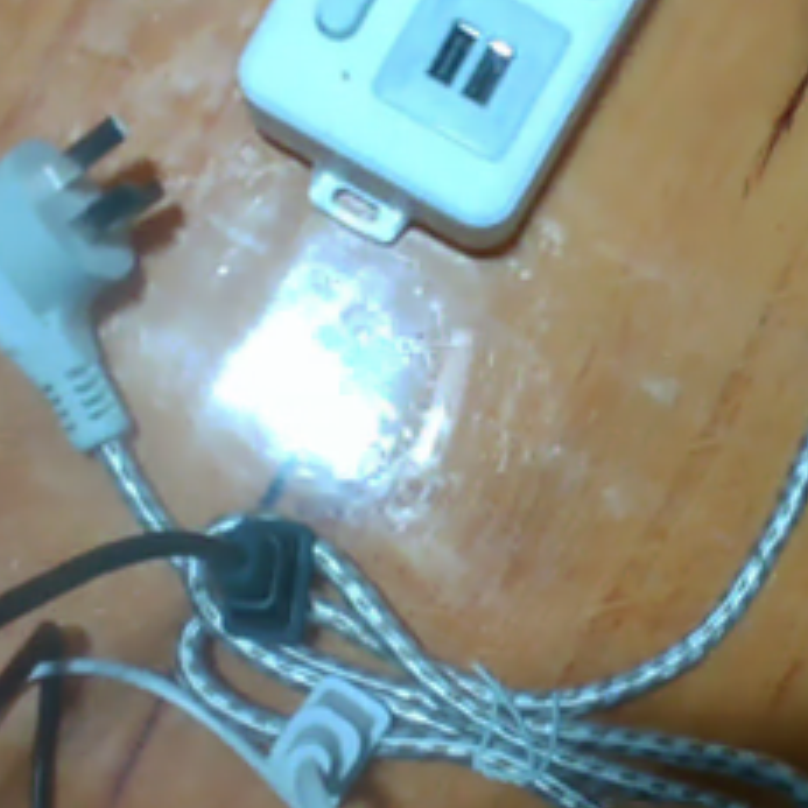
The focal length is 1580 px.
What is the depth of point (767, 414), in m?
0.37
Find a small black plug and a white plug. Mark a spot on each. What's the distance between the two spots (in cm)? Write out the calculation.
Small black plug: pixel (264, 585), depth ~ 33.4 cm
White plug: pixel (43, 253), depth ~ 34.6 cm
Offset across the image ~ 8.7 cm
Depth offset = 34.6 - 33.4 = 1.2 cm
Total distance = sqrt(offset across the image**2 + depth offset**2) = sqrt(8.7**2 + 1.2**2) = 8.8 cm
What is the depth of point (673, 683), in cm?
37.2
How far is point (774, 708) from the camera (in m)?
0.37
